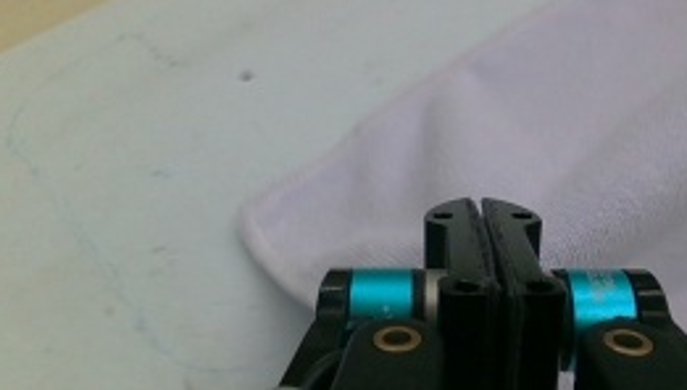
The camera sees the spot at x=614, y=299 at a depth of 79 mm.
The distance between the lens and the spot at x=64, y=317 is 204 mm.
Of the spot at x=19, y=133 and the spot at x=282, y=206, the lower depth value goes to the spot at x=282, y=206.
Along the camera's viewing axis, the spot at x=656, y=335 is 68 mm out.
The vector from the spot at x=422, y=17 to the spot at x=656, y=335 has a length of 227 mm.
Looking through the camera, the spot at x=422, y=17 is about 271 mm away.
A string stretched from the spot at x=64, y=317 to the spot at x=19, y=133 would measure 94 mm.
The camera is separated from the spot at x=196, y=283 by 205 mm.
